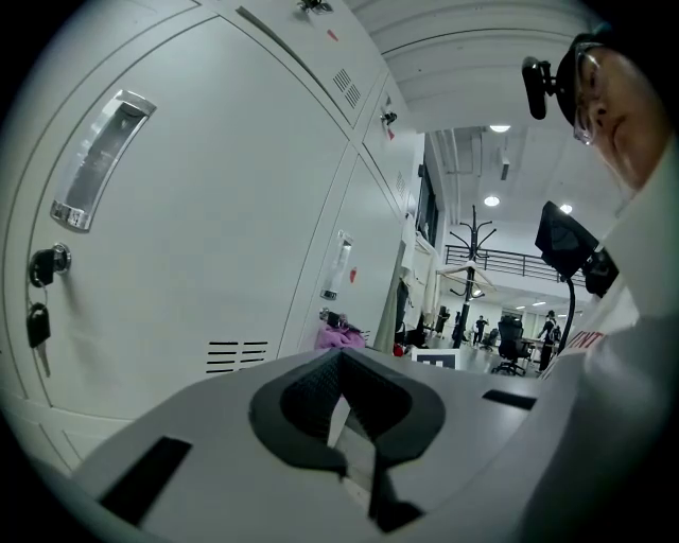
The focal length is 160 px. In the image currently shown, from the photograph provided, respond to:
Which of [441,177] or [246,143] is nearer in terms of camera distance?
[246,143]

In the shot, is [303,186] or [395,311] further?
[395,311]

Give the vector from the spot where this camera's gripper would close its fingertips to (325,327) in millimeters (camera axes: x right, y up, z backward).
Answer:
(-33, -34, -137)

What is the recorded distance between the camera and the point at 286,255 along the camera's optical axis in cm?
17.7

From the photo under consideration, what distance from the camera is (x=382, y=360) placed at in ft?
0.295

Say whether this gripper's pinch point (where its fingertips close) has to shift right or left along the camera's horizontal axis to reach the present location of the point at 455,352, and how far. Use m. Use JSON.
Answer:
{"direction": "right", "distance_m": 0.142}

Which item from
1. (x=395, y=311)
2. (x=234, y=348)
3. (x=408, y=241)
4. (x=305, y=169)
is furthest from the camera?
(x=408, y=241)

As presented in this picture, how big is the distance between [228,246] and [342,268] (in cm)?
17.2

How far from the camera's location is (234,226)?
0.127 meters

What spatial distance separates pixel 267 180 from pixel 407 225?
1.217 meters

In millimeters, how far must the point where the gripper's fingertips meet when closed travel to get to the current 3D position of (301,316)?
116

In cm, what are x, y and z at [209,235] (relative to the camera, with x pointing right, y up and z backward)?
(-11.1, 3.1, -11.1)

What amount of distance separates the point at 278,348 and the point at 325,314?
8.7 centimetres

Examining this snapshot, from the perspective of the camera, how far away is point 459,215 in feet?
17.791

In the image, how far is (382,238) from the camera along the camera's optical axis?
36.8 centimetres

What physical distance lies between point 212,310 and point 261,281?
0.055 m

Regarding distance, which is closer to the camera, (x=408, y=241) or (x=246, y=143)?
(x=246, y=143)

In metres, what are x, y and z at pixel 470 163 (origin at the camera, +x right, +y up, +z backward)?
(3.817, 3.218, -3.394)

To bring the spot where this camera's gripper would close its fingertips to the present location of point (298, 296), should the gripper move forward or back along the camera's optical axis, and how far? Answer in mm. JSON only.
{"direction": "forward", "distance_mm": 90}

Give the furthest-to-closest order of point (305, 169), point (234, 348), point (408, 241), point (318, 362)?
point (408, 241), point (305, 169), point (234, 348), point (318, 362)

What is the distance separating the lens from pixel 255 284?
152 millimetres

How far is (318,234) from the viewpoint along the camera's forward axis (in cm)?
20.9

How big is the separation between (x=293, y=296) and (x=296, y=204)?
11.1cm

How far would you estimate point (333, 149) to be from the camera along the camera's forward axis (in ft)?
0.654

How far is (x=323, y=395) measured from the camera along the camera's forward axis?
0.265 feet

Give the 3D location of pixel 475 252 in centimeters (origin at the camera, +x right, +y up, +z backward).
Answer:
(106.1, 15.6, -103.7)

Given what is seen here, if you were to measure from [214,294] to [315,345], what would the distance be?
167 millimetres
